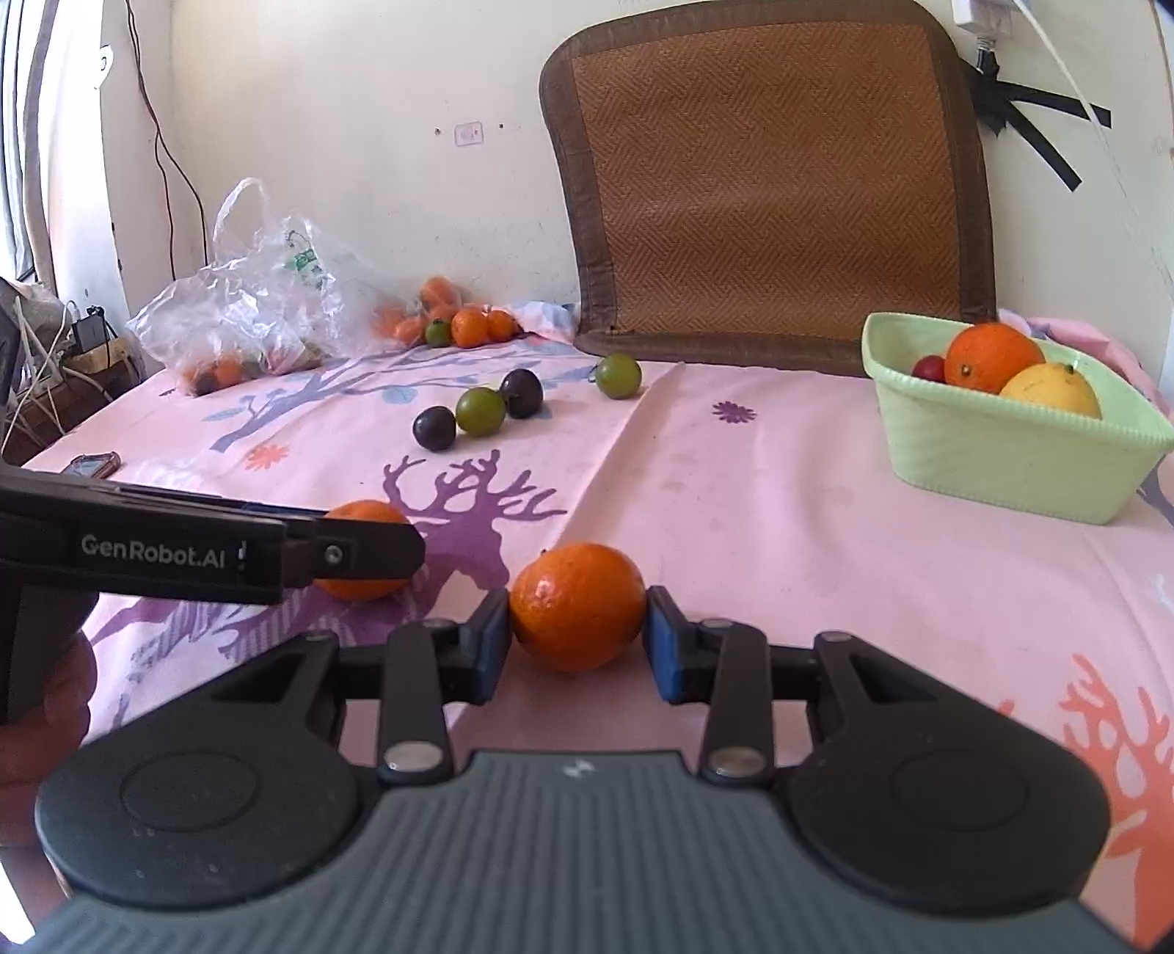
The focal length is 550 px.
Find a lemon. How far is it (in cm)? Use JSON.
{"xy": [1037, 385], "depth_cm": 18.4}
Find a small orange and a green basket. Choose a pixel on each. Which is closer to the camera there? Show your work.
Small orange: at (577, 604), depth ≈ 12.1 cm
Green basket: at (955, 442), depth ≈ 19.0 cm
Compare the depths: 12.1 < 19.0
Closer: small orange
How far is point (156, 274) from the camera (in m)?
0.67
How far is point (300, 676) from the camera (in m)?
0.07
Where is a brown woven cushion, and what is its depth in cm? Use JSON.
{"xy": [772, 170], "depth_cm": 39.3}
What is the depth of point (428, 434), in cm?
28.8
